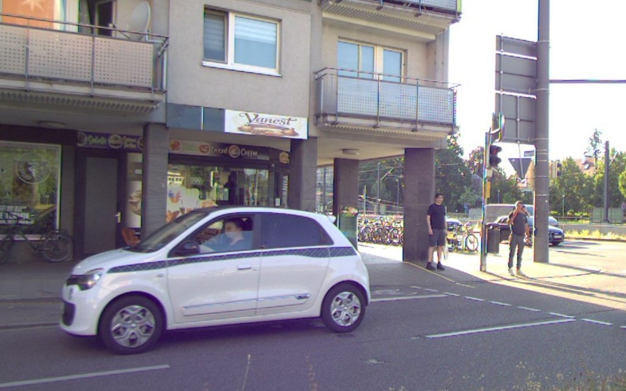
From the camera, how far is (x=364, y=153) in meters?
20.2

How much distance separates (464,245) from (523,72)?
7.12 m

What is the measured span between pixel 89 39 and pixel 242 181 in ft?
38.9

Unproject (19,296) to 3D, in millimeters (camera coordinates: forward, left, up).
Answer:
(9981, 4498, -1510)

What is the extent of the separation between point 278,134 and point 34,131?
567cm

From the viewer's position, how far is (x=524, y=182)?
18.6 meters

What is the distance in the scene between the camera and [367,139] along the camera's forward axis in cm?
1612

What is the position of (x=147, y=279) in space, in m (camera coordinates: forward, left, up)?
(6.61, 1.72, -0.85)

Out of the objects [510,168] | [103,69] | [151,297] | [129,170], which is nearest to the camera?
[151,297]

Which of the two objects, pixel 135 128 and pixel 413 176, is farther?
pixel 413 176

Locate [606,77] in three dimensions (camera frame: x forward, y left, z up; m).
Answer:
(19.19, -9.96, 3.86)

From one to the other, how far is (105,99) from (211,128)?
9.79ft

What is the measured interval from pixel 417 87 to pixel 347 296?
8600 millimetres

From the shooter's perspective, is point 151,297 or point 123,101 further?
point 123,101

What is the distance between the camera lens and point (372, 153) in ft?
66.2

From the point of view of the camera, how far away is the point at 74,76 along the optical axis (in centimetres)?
1195

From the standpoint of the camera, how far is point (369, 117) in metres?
14.7

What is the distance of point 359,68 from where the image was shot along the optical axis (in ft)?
47.6

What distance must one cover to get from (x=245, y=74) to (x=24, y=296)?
6613mm

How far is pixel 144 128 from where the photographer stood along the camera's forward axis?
13.5 meters

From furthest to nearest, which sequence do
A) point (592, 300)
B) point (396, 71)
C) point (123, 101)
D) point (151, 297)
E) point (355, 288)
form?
point (396, 71)
point (123, 101)
point (592, 300)
point (355, 288)
point (151, 297)

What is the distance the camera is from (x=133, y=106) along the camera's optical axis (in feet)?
43.4

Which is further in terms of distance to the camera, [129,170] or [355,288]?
[129,170]
